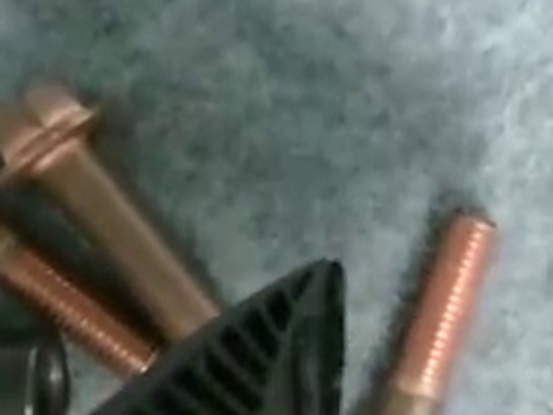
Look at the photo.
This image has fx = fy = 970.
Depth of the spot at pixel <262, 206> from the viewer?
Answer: About 6.3 in
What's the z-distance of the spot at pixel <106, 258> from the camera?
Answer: About 6.1 in
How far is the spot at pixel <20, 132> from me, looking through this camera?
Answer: About 5.9 in
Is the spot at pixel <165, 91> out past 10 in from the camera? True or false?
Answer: False
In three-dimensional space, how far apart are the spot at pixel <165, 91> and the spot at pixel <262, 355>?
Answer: About 2.5 in
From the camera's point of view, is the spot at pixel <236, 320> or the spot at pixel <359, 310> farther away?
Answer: The spot at pixel <359, 310>
